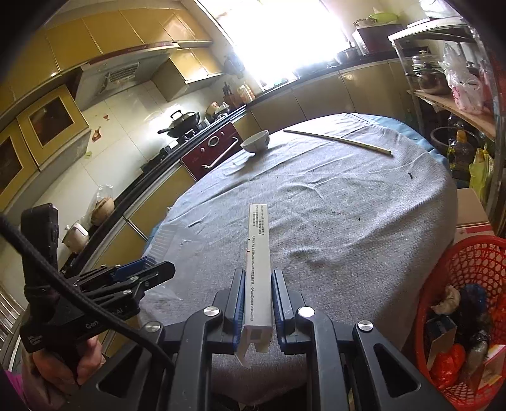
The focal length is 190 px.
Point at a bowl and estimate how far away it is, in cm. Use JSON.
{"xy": [256, 141], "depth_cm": 62.5}
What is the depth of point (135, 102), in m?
1.186
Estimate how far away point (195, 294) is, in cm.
29.7
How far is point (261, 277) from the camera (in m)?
0.109
